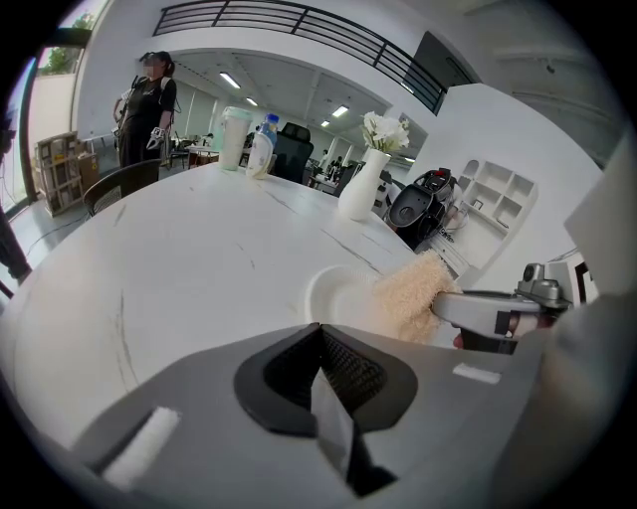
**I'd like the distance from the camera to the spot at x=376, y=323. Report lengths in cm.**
~15.2 cm.

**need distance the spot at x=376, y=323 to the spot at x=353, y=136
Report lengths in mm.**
~5927 mm.

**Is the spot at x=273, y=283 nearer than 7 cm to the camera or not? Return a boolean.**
False

